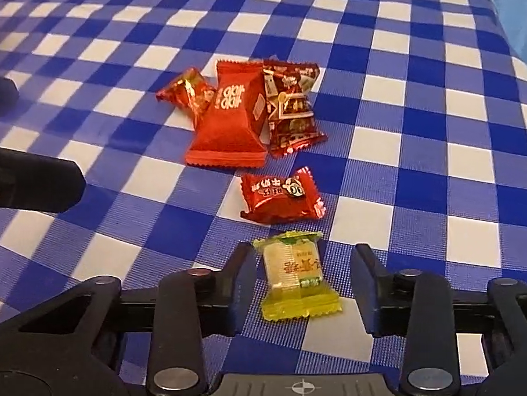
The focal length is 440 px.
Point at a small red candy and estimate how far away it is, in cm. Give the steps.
Position in the image: (188, 92)
Edges: (179, 107), (203, 78)
Size in the image = √((203 − 179)² + (107 − 78)²) = 38 px
True size ≈ 2.3 cm
Distance = focal length × true size / size in the image = 440 × 2.3 / 38 = 26.6 cm
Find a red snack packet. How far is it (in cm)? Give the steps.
Position in the image: (273, 199)
Edges: (245, 200), (318, 192)
Size in the image = √((318 − 245)² + (200 − 192)²) = 73 px
True size ≈ 3.5 cm
Distance = focal length × true size / size in the image = 440 × 3.5 / 73 = 21.1 cm
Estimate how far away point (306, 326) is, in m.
0.170
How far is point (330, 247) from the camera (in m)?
0.199
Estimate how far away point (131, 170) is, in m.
0.229
